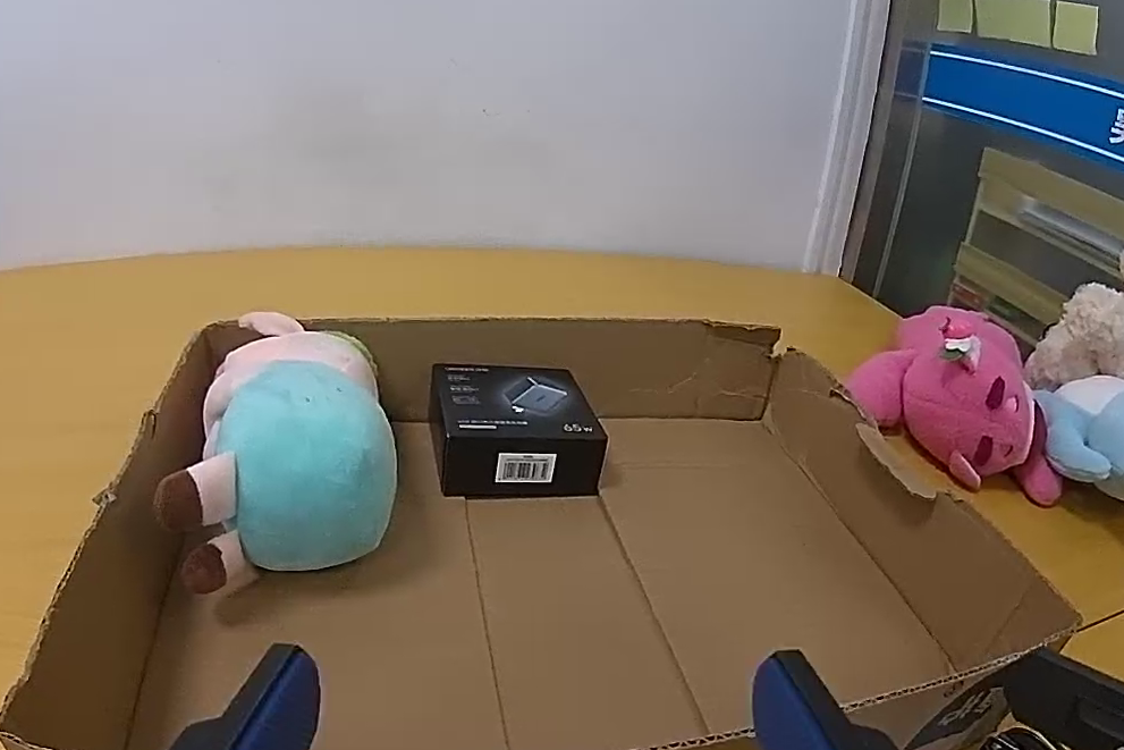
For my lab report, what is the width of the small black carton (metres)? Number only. 0.104
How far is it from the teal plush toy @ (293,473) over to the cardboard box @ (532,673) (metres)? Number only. 0.142
